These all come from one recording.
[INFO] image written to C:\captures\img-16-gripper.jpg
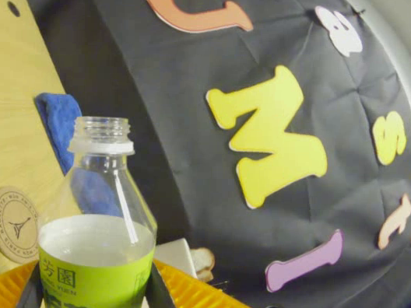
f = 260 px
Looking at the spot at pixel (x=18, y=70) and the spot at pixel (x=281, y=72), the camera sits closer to the spot at pixel (x=18, y=70).
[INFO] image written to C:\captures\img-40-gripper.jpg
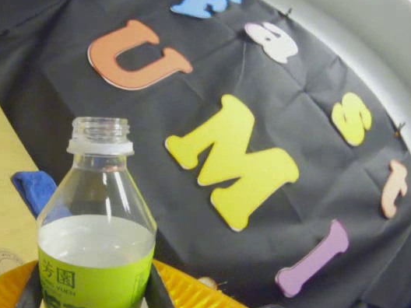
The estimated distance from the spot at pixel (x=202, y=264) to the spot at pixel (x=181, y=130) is 17.6 inches.
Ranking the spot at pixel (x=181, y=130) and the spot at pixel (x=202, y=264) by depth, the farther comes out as the spot at pixel (x=181, y=130).
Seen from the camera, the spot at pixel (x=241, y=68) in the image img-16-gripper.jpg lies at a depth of 27.9 inches.
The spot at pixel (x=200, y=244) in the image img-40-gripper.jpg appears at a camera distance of 26.0 inches.
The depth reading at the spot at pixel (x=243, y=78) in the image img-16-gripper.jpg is 27.9 inches.
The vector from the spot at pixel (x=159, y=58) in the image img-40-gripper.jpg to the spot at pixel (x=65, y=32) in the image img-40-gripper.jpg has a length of 16.0 inches.
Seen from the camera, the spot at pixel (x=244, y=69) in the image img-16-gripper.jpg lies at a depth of 28.0 inches.
